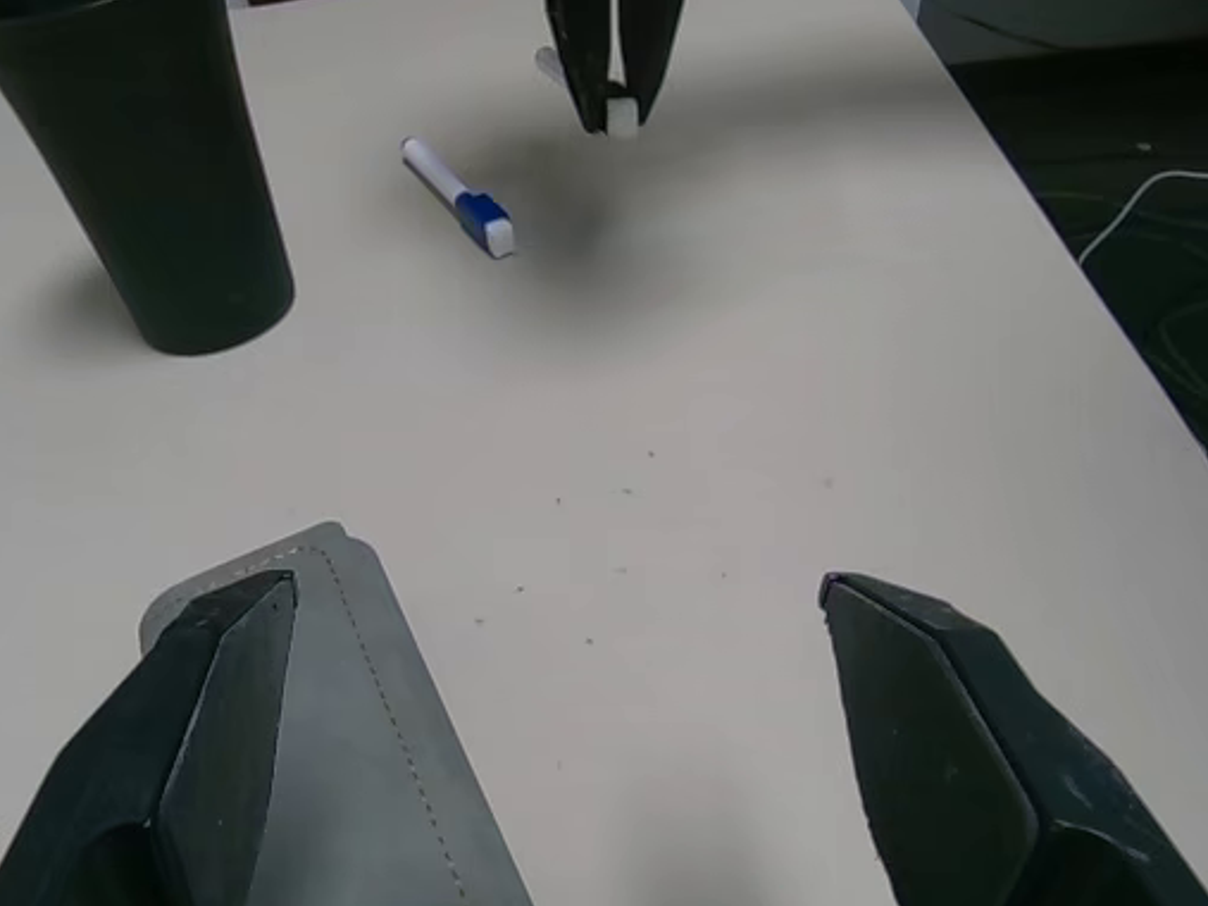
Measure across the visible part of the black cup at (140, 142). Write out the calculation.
Actual size ≈ 6.6 cm
Opposite edges: (62, 190), (239, 83)
Size in the image = √((239 - 62)² + (190 - 83)²) = 207 px
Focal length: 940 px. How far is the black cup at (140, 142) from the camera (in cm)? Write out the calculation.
Depth = focal length × actual size / size in the image = 940 × 6.6 / 207 = 30.0 cm
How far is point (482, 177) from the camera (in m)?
0.405
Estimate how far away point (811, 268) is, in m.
0.317
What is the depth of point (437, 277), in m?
0.352
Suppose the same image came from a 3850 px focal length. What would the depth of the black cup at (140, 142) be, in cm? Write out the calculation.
Depth = focal length × actual size / size in the image = 3850 × 6.6 / 207 = 122.8 cm
